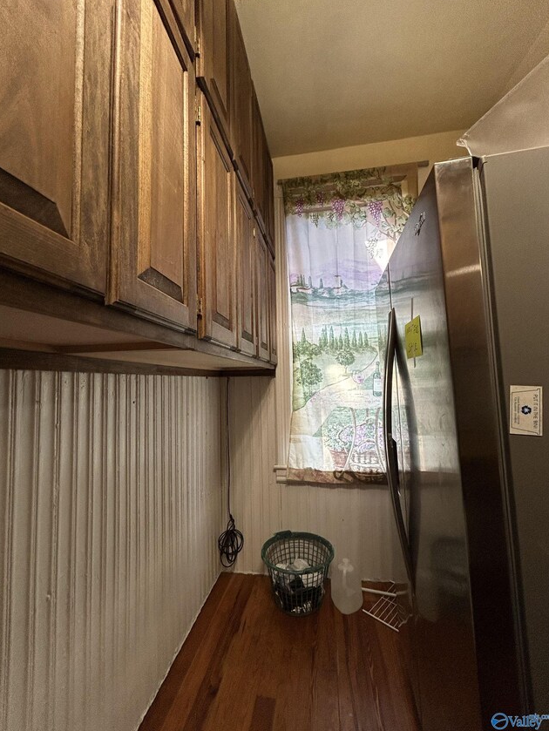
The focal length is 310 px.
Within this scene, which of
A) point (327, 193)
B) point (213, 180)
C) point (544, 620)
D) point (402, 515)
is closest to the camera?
point (544, 620)

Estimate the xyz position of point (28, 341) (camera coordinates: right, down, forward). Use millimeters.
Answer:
(-523, -50, 652)

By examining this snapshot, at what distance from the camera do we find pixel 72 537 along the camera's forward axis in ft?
2.66

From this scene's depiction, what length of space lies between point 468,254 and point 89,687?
1456mm

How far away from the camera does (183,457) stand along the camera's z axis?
1428mm

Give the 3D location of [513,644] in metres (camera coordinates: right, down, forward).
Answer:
(0.46, 0.54, 0.59)

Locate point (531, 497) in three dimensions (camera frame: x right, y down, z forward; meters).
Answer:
(0.50, 0.26, 0.60)

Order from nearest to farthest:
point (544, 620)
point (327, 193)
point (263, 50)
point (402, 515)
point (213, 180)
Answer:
point (544, 620) < point (213, 180) < point (402, 515) < point (263, 50) < point (327, 193)

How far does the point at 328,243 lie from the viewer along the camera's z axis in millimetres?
1861

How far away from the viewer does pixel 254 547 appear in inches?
74.0

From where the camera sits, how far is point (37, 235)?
1.04ft

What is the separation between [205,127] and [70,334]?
64 cm

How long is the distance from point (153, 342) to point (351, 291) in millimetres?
1426

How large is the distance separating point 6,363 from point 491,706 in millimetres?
1185

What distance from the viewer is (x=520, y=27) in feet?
4.23

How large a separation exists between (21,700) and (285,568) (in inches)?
50.4

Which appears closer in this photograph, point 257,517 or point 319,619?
point 319,619

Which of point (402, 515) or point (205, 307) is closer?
point (205, 307)

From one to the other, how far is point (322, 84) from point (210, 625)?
8.85 ft

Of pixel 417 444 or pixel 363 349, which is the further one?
pixel 363 349

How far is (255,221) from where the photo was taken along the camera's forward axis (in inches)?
53.7

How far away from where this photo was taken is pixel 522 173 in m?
0.63

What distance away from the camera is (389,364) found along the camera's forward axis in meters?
1.07
